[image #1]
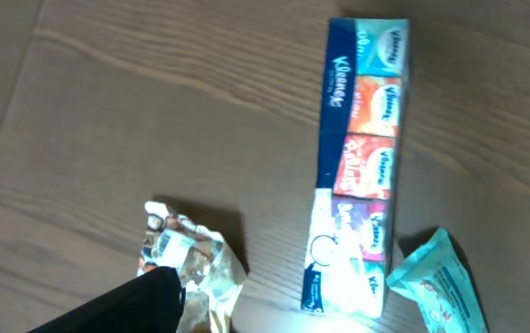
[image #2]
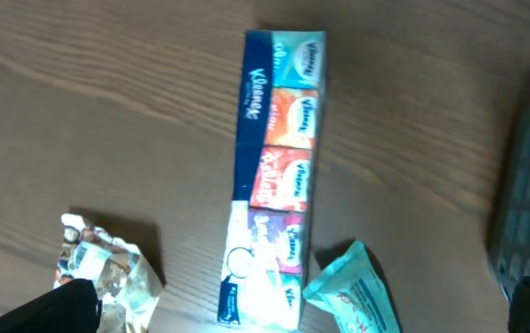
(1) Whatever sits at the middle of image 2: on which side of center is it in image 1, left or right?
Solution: Right.
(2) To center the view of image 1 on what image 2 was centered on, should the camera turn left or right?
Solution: Right.
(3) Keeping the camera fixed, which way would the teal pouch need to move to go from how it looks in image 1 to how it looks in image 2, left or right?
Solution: Left.
